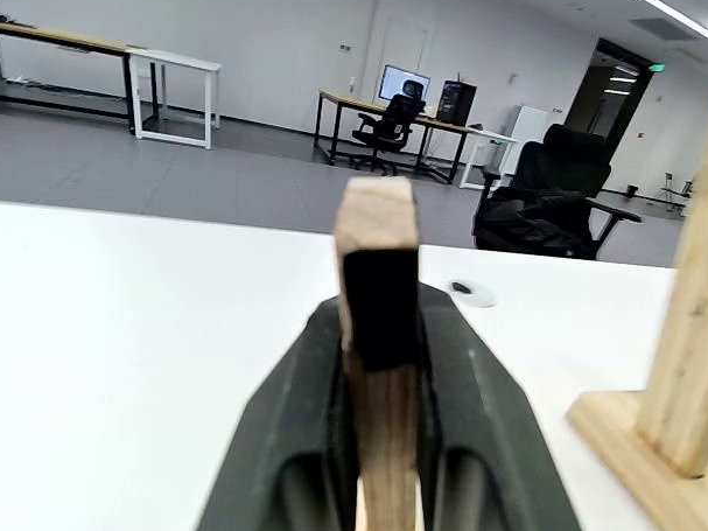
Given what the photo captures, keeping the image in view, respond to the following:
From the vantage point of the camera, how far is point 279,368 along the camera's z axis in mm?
67

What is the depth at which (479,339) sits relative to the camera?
71 mm

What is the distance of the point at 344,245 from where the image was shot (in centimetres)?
5.9

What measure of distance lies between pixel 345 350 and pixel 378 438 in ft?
0.07

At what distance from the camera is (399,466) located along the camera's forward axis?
7.7cm

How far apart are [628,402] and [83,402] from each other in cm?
40.5

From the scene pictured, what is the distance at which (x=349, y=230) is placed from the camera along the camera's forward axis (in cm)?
6.1

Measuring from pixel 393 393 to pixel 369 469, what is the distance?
2.3 centimetres

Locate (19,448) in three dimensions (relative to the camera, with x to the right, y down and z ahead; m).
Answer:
(-0.178, 0.097, 0.183)

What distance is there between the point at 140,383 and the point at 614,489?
33.6 centimetres

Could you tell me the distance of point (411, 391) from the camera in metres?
0.07

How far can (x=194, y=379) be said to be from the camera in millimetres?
249

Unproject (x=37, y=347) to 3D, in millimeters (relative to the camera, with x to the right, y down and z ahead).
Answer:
(-220, 57, 246)

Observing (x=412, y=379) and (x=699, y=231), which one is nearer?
(x=412, y=379)

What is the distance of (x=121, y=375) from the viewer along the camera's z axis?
0.24 meters

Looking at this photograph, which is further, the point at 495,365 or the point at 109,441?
the point at 109,441

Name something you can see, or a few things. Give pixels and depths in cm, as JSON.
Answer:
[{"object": "short wooden crossbar", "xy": [377, 333], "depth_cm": 6.2}]
